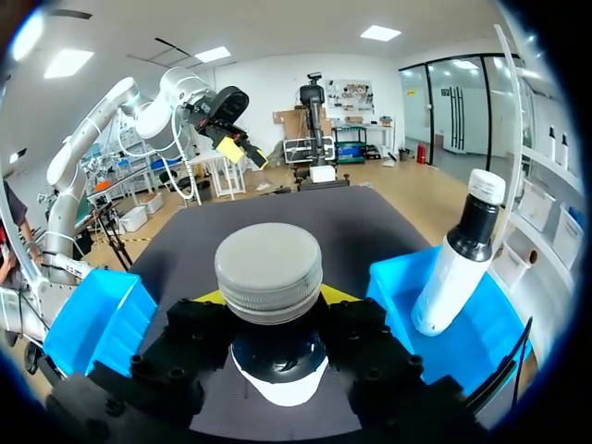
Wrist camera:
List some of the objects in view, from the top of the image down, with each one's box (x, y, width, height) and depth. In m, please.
1. white pegboard: [326, 80, 49, 33]; 3.544 m
2. cardboard box: [273, 108, 59, 32]; 3.579 m
3. cardboard box: [345, 117, 19, 8]; 3.786 m
4. green tool cart: [333, 126, 34, 38]; 3.737 m
5. red fire extinguisher: [416, 143, 10, 22]; 3.319 m
6. white storage bin: [143, 192, 21, 23]; 2.580 m
7. white storage bin: [120, 206, 28, 26]; 2.188 m

